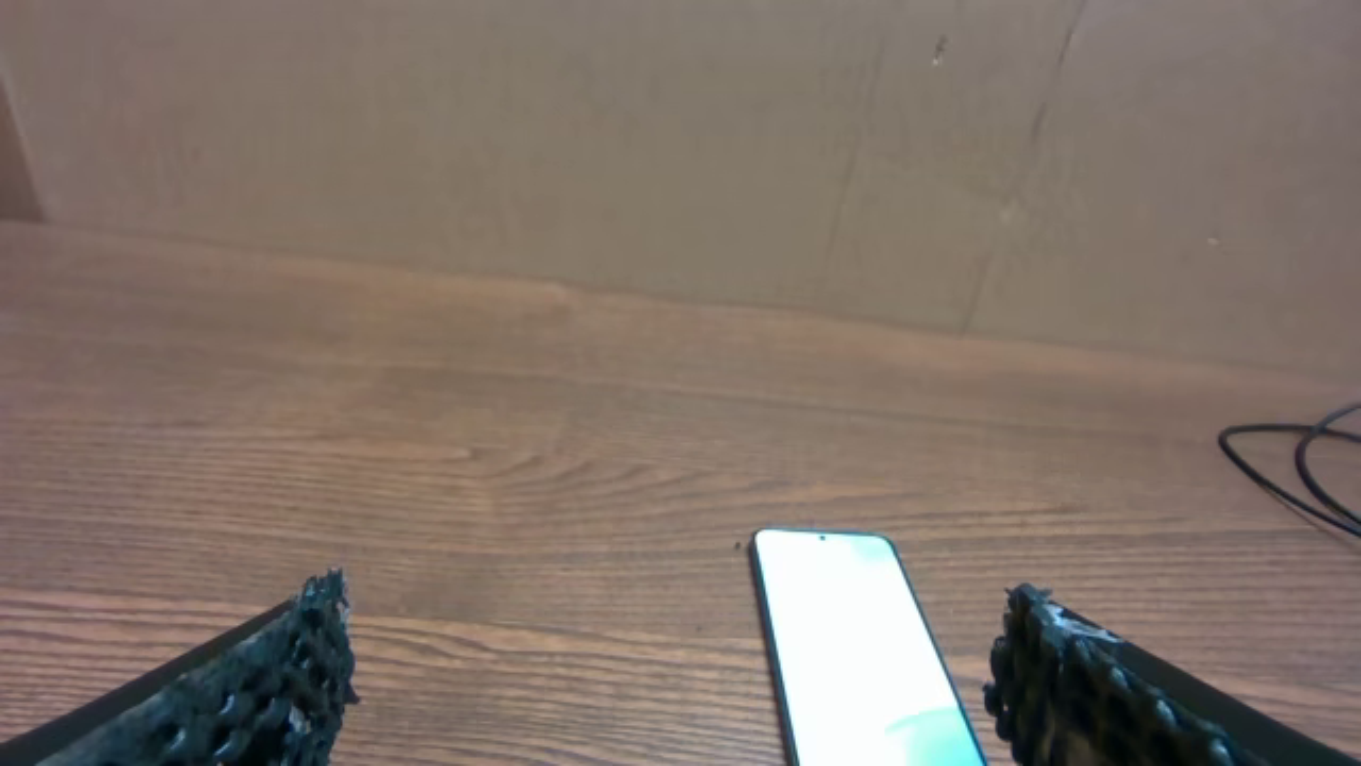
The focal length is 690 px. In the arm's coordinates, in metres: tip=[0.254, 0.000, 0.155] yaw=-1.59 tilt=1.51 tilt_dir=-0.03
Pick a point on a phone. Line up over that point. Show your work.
Phone: pixel (872, 711)
Going straight down, the gripper lands: below the image
Offset right in the image: about 0.103 m
Offset up in the image: about 0.108 m
Image right, in the arm's axes = (cos(yaw), sin(yaw)) = (cos(-1.59), sin(-1.59)) = (-0.019, -1.000)
Image up, in the arm's axes = (-sin(yaw), cos(yaw)) = (1.000, -0.019)
Move = offset right * image right + offset up * image up = 0.103 * (-0.019, -1.000) + 0.108 * (1.000, -0.019) = (0.106, -0.105) m
New position = tip + move = (0.254, 0.000) + (0.106, -0.105) = (0.360, -0.105) m
Distance to move = sqrt(0.106^2 + (-0.105)^2) = 0.149 m
Lined up to begin with (within 0.02 m)? 0.149 >= 0.02, so no
